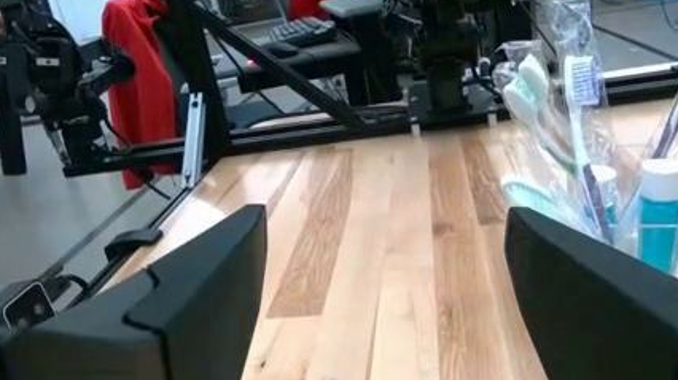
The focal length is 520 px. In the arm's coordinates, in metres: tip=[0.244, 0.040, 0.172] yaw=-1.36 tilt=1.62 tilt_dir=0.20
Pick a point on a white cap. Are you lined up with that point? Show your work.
White cap: pixel (661, 169)
Spot straight below the gripper: below the image
Gap right in the image ≈ 0.166 m
Gap up in the image ≈ 0.185 m
Image right, in the arm's axes = (cos(yaw), sin(yaw)) = (cos(-1.36), sin(-1.36)) = (0.209, -0.978)
Image up, in the arm's axes = (-sin(yaw), cos(yaw)) = (0.978, 0.209)
Move = gap right * image right + gap up * image up = 0.166 * (0.209, -0.978) + 0.185 * (0.978, 0.209) = (0.216, -0.124) m
Goal = tip + move = (0.244, 0.040) + (0.216, -0.124) = (0.460, -0.084) m
Distance to move = sqrt(0.216^2 + (-0.124)^2) = 0.249 m
Lined up (within 0.02 m)? 0.249 >= 0.02, so no
